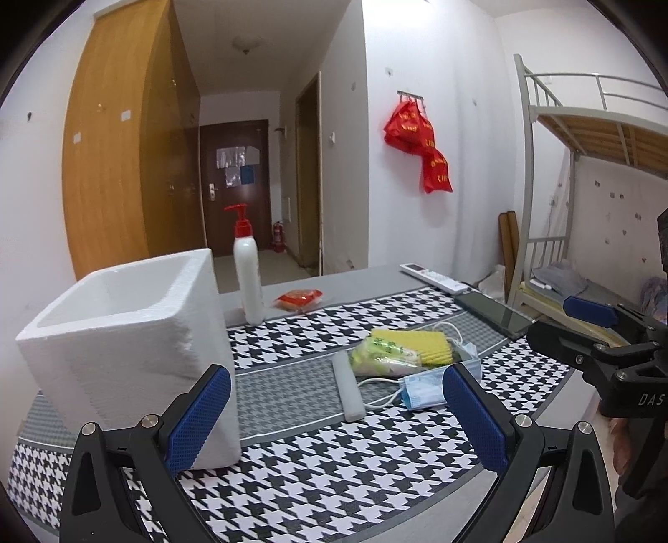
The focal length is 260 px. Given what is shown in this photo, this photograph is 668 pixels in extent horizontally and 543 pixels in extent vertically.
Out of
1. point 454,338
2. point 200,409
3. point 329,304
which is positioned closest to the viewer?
point 200,409

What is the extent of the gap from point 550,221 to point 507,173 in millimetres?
587

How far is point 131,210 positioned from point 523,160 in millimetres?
3036

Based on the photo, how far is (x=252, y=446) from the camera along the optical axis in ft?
0.68

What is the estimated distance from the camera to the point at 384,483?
17.1 cm

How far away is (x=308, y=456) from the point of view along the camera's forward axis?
202 mm

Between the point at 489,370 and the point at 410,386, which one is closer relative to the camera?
the point at 410,386

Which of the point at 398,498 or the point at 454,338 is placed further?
the point at 454,338

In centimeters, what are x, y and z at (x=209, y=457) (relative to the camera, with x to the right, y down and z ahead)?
(-10.9, 14.4, 16.7)

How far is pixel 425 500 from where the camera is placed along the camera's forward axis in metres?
0.15

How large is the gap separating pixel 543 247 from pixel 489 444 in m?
1.84

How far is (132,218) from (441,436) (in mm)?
1540

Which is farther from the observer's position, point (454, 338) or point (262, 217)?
point (262, 217)

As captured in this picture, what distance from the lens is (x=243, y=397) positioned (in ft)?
0.88

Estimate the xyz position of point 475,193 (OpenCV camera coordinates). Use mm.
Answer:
(1085, -756, 1691)

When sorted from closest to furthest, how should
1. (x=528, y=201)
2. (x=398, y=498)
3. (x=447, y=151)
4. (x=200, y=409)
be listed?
(x=200, y=409) < (x=398, y=498) < (x=528, y=201) < (x=447, y=151)

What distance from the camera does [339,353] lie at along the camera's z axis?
331mm

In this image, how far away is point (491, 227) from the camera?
1.89m

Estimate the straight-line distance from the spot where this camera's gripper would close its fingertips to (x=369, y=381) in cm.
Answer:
18.7

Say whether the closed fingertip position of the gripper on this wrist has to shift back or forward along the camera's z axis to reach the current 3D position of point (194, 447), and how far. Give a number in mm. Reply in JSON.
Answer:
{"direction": "back", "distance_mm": 62}

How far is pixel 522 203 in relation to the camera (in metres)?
1.85

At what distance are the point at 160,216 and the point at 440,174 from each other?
5.985 feet

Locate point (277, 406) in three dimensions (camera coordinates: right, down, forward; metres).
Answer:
(-0.065, 0.129, 0.260)

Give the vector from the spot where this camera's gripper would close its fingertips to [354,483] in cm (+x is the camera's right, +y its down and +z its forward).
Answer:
(1.6, 12.9, 4.4)

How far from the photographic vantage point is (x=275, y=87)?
282.6 cm

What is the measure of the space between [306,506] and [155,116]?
6.362 ft

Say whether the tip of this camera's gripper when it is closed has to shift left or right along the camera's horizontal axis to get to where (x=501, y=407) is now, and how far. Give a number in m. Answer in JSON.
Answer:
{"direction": "right", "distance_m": 0.059}
